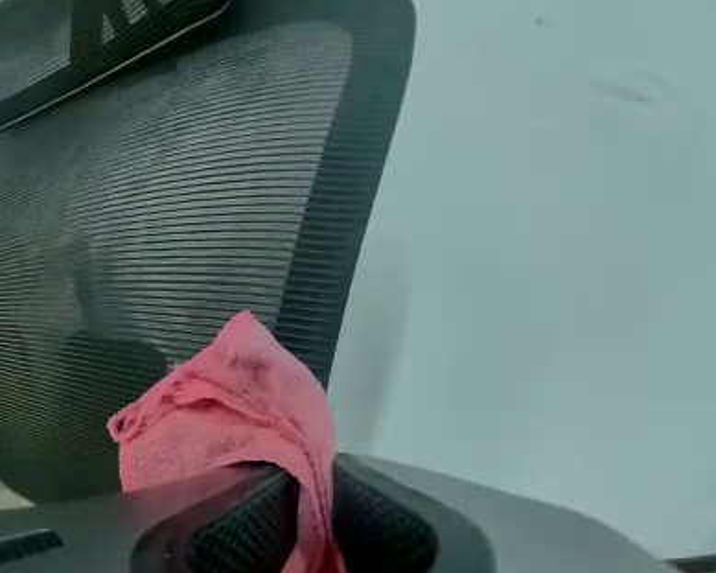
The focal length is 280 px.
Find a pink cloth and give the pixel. (242, 404)
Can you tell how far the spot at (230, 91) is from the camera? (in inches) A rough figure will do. around 5 inches
